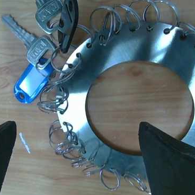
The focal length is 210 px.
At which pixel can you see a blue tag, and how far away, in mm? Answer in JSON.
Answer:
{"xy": [29, 85], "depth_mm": 179}

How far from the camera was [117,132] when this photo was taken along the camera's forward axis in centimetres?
18.6

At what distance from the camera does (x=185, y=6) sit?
0.451 feet

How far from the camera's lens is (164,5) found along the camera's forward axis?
14.0 centimetres

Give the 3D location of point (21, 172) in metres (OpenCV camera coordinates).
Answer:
(-0.089, 0.088, 0.233)

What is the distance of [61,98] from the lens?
18.0cm

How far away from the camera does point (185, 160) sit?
84mm

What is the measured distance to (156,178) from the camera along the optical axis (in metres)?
0.116

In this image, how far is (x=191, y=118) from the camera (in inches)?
6.60

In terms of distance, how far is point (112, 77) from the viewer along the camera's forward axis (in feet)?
0.546

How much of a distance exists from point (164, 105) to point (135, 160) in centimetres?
5.9

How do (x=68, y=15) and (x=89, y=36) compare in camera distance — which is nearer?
(x=68, y=15)

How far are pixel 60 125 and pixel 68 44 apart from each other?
8.3 cm

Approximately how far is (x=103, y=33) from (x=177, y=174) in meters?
0.105

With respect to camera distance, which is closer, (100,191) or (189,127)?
(189,127)

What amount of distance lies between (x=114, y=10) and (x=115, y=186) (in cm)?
16.8

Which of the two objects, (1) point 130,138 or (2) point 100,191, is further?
(2) point 100,191

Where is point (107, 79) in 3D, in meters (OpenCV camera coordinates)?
(0.008, -0.015, 0.168)
